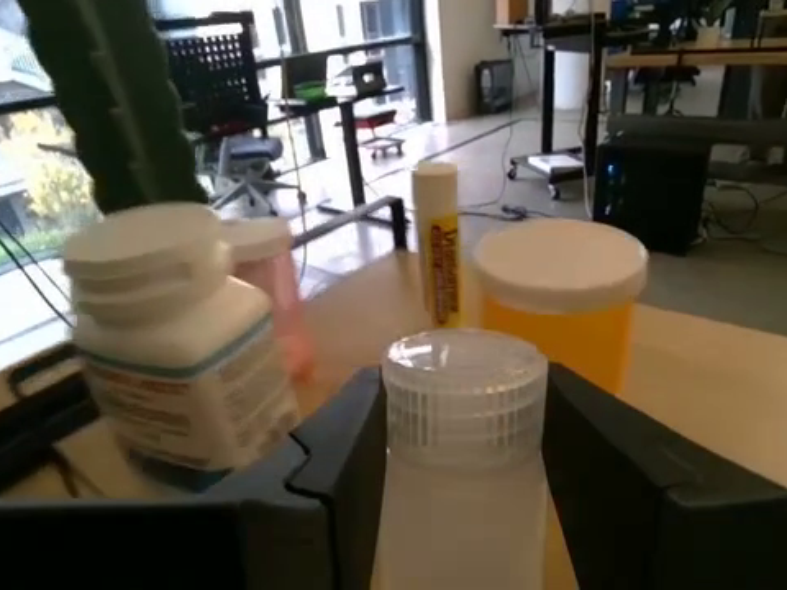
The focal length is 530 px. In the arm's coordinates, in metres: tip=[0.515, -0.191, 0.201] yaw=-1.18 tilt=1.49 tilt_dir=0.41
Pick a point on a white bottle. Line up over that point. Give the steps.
White bottle: at (179, 351)
Going straight down, the gripper lands at: (465, 386)
Error right in the image ≈ -0.066 m
Error up in the image ≈ 0.016 m
Image right, in the arm's axes = (cos(yaw), sin(yaw)) = (cos(-1.18), sin(-1.18)) = (0.381, -0.925)
Image up, in the arm's axes = (-sin(yaw), cos(yaw)) = (0.925, 0.381)
Move = error right × image right + error up × image up = -0.066 × (0.381, -0.925) + 0.016 × (0.925, 0.381) = (-0.010, 0.067) m
Target = tip + move = (0.515, -0.191) + (-0.010, 0.067) = (0.505, -0.124) m
Length of the move = √((-0.010)² + 0.067²) = 0.068 m
Already lined up (within 0.02 m)? 0.068 ≥ 0.02, so no
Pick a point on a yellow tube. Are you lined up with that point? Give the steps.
Yellow tube: at (438, 246)
Going straight down, the gripper lands at: (465, 386)
Error right in the image ≈ -0.002 m
Error up in the image ≈ 0.103 m
Image right, in the arm's axes = (cos(yaw), sin(yaw)) = (cos(-1.18), sin(-1.18)) = (0.381, -0.925)
Image up, in the arm's axes = (-sin(yaw), cos(yaw)) = (0.925, 0.381)
Move = error right × image right + error up × image up = -0.002 × (0.381, -0.925) + 0.103 × (0.925, 0.381) = (0.095, 0.041) m
Target = tip + move = (0.515, -0.191) + (0.095, 0.041) = (0.610, -0.150) m
Length of the move = √(0.095² + 0.041²) = 0.103 m
Lined up (within 0.02 m)? 0.103 ≥ 0.02, so no
